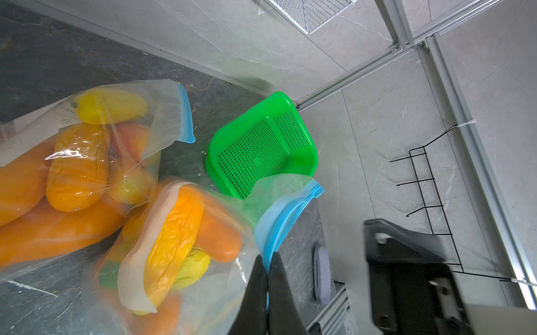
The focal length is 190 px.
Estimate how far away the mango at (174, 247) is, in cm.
19.5
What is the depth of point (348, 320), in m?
0.71
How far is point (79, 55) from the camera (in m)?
0.33
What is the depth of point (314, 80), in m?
0.73
